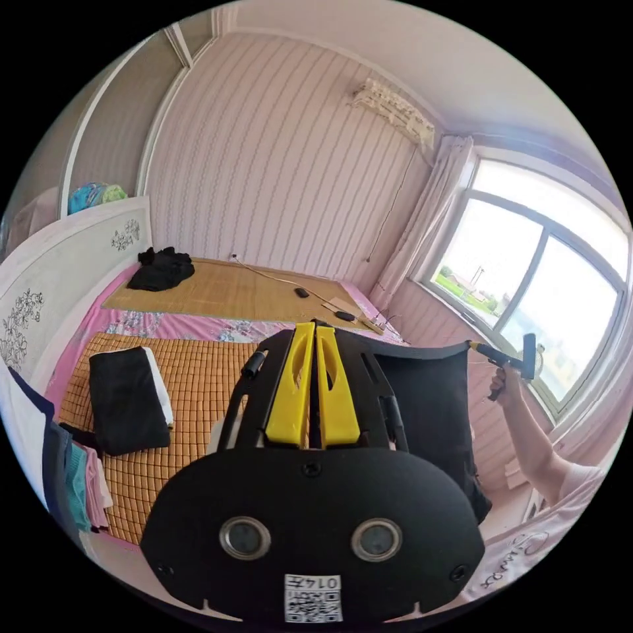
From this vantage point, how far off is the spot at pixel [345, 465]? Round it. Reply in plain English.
From the lens, the spot at pixel [345, 465] is about 5 cm away.
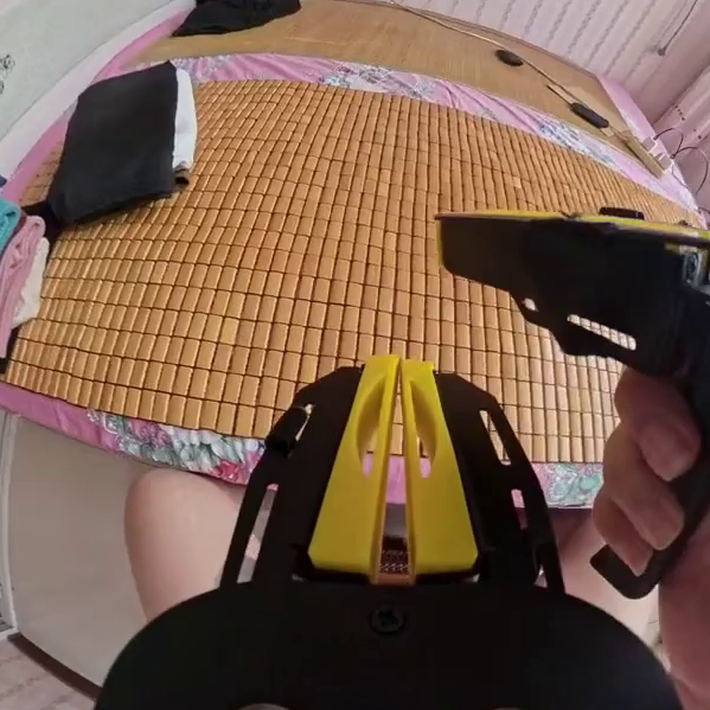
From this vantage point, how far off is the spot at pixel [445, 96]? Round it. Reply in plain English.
From the lens, the spot at pixel [445, 96] is about 91 cm away.
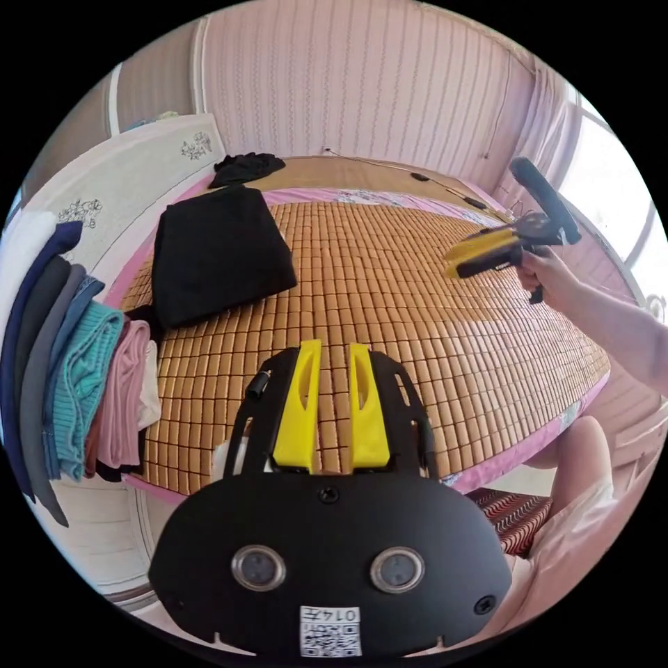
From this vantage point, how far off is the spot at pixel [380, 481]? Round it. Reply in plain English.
From the lens, the spot at pixel [380, 481] is about 5 cm away.
